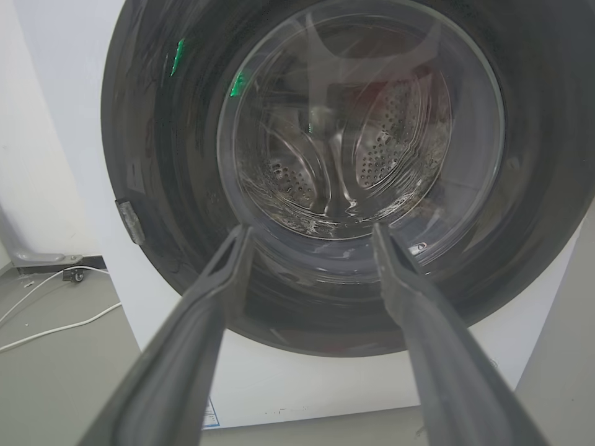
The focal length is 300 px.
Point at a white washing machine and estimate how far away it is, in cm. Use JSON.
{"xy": [185, 90], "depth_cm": 27.4}
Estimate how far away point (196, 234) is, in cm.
33.0
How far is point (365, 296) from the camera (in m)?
0.39
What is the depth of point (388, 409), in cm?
55.6
